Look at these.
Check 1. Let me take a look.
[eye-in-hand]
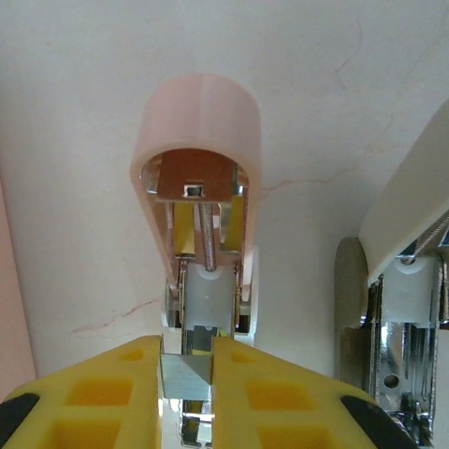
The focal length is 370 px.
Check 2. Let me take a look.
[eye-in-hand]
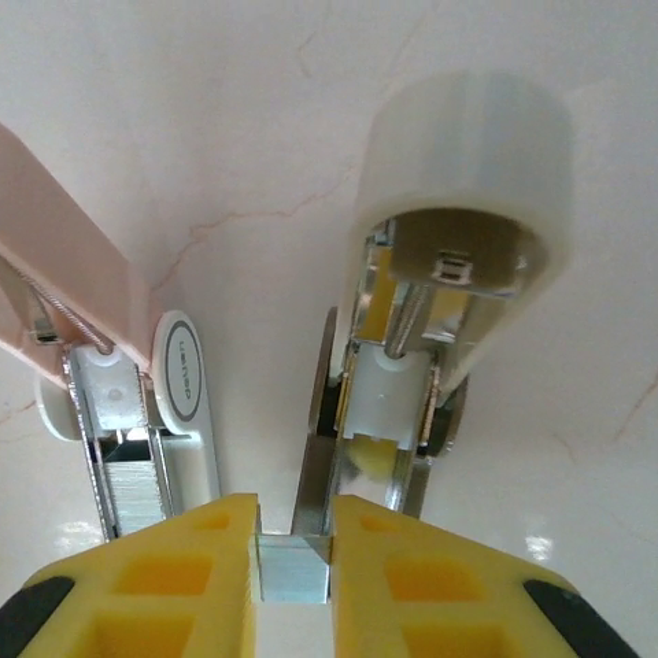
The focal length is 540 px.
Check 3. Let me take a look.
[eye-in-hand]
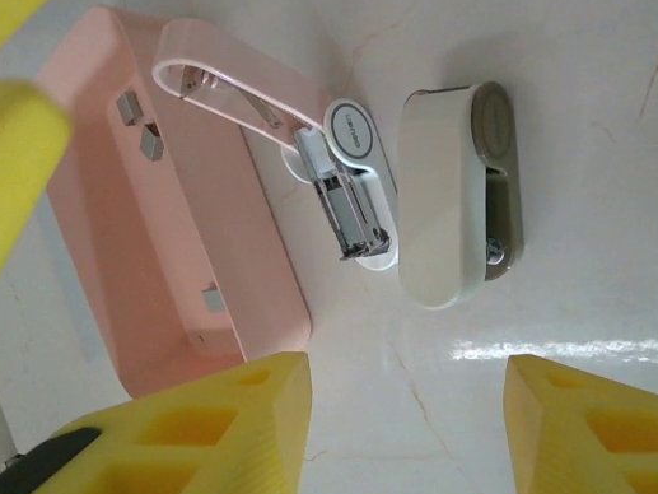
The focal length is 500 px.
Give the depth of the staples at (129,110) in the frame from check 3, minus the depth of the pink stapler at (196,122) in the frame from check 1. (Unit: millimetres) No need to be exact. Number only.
227
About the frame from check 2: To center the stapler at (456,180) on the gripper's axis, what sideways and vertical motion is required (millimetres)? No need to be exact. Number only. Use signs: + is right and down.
(+14, -62)
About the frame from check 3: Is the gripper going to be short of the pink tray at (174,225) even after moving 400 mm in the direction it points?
no
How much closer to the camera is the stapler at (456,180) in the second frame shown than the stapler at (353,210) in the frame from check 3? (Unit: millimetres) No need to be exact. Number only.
134
